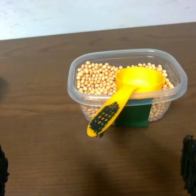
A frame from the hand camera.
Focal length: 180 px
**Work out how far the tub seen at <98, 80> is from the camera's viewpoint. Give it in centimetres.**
27.4 cm.

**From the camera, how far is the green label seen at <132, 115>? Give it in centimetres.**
24.8 cm.

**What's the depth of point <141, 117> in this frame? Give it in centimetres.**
25.0 cm.

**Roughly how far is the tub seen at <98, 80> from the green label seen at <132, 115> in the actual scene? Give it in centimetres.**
7.4 cm.

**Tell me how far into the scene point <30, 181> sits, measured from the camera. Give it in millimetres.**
214 mm.

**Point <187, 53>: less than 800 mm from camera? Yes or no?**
Yes.

